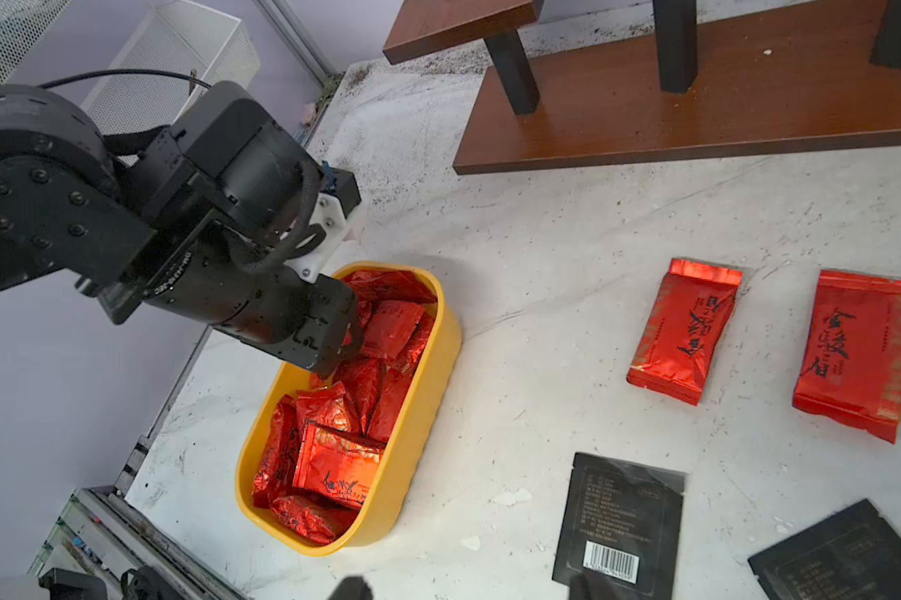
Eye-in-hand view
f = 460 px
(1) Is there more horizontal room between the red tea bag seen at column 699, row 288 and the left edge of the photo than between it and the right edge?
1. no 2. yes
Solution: 2.
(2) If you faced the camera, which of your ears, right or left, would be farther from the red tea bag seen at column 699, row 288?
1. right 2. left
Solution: 1.
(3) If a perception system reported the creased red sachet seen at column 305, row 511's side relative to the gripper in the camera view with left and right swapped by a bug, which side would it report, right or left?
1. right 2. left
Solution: 1.
